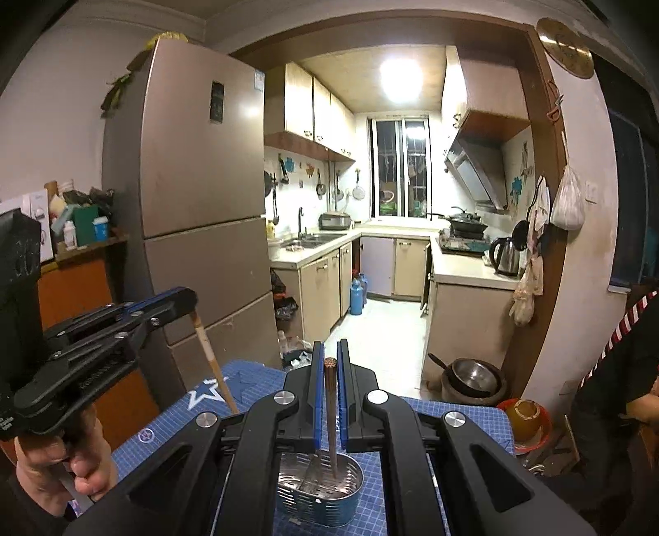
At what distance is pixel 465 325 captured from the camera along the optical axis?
1247mm

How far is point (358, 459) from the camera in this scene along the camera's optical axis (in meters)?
0.38

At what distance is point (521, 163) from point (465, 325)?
3.430 feet

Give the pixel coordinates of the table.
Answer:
(473, 417)

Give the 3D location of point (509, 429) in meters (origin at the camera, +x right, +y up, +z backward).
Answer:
(0.396, -0.326, -0.377)

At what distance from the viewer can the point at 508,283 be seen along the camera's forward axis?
1.08 m

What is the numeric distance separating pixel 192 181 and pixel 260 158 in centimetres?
36.9

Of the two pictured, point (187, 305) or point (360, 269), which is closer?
point (187, 305)

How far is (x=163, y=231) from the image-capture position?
63.0cm

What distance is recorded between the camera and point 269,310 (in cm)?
116.0

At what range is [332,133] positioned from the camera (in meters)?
2.16

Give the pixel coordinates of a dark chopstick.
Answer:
(330,420)

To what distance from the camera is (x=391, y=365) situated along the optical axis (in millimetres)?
1770

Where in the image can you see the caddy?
(319, 500)

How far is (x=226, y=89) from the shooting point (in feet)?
2.27

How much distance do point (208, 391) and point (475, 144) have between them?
2.05m

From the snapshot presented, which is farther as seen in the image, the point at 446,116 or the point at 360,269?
the point at 360,269

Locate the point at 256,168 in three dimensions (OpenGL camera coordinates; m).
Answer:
(-0.298, 0.465, -0.954)

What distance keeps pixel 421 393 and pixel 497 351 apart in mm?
555
